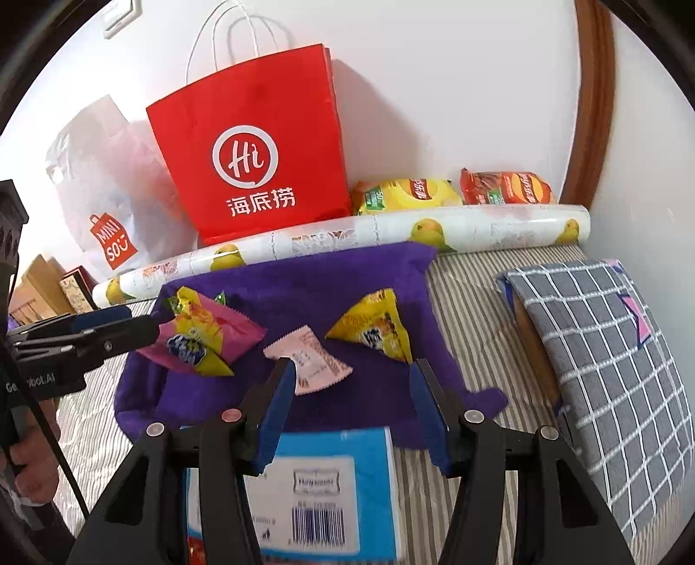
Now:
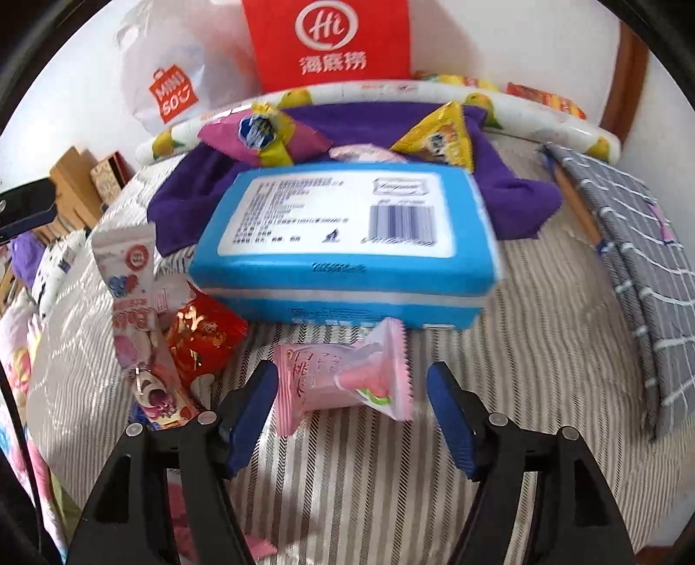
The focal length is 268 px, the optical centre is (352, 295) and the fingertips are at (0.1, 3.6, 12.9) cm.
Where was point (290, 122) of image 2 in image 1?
[217, 331]
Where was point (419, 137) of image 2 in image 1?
[353, 331]
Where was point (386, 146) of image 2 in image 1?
[321, 334]
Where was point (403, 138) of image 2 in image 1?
[337, 327]
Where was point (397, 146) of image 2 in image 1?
[332, 333]
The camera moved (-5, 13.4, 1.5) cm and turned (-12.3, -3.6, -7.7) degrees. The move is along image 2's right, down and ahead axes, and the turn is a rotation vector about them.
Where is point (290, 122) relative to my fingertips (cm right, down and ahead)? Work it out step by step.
In image 1: (217, 331)
Lens distortion: too large to triangulate
Estimated depth ≈ 21.3 cm
Right of the camera ≈ -6.0 cm
Down from the camera ≈ -16.6 cm
From the fingertips = (right, down, depth) - fingertips = (-6.0, -16.6, 21.3) - (0.1, 3.6, 12.9) = (-6.1, -20.2, 8.4) cm
Between the fingers? no
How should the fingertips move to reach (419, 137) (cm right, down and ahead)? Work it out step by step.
In image 1: (353, 331)
Lens distortion: too large to triangulate
Estimated depth ≈ 22.1 cm
Right of the camera ≈ 6.4 cm
Down from the camera ≈ -15.3 cm
From the fingertips = (right, down, depth) - fingertips = (6.4, -15.3, 22.1) - (0.1, 3.6, 12.9) = (6.3, -18.9, 9.2) cm
Between the fingers? no
